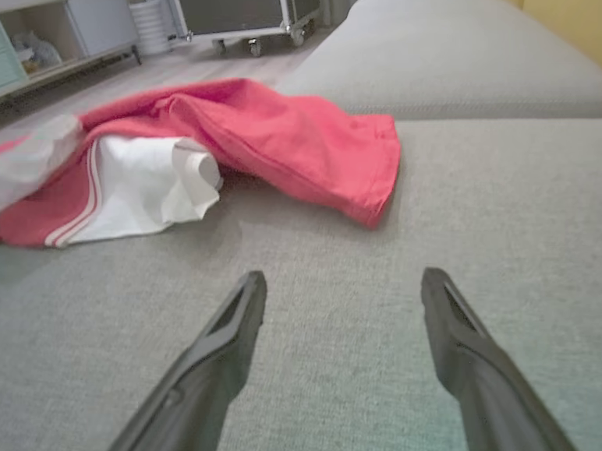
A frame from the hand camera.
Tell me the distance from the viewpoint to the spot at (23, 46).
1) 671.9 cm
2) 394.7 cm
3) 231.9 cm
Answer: 3)
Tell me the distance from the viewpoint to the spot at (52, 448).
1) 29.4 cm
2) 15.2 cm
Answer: 2)
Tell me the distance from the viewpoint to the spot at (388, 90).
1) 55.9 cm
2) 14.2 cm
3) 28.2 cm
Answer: 1)
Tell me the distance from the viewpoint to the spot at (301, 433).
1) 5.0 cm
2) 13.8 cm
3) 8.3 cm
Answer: 2)
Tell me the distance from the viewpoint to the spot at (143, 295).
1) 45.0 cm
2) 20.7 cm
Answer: 2)
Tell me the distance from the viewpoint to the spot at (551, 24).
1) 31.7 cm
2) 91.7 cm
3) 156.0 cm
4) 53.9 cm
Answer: 2)
